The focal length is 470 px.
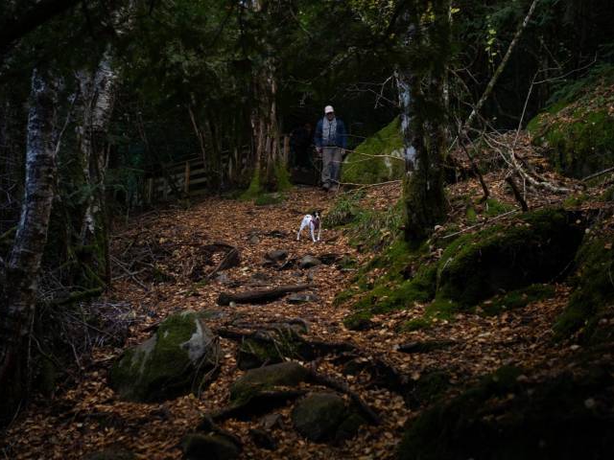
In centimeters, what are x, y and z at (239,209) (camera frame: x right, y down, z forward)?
(-190, -58, 1332)

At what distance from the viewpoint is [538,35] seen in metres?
12.7

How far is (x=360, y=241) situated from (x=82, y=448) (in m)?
5.92

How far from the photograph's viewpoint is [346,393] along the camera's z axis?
4177 mm

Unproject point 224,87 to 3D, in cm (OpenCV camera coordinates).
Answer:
(-61, -105, 349)

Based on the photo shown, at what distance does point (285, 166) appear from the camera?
1542 cm

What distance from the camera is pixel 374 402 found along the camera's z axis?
4081mm

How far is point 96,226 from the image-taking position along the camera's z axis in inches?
303

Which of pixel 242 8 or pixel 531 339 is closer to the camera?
pixel 242 8

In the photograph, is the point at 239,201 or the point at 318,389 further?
the point at 239,201

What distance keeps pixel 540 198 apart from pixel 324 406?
4429 millimetres

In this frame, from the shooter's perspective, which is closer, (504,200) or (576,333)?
(576,333)

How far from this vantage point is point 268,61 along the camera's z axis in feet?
11.4

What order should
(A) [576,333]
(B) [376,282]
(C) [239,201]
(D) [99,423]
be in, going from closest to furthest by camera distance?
(A) [576,333], (D) [99,423], (B) [376,282], (C) [239,201]

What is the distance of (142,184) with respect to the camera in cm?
1752

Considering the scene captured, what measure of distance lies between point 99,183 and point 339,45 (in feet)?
16.3

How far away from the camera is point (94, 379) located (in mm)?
5369

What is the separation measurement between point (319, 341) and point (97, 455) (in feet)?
7.61

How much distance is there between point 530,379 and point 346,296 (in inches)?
160

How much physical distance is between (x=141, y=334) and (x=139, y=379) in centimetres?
135

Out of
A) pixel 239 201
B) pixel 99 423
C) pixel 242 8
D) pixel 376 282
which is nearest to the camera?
pixel 242 8

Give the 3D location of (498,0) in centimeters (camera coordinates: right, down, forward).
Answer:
(512, -615, 1273)

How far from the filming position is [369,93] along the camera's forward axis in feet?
57.5
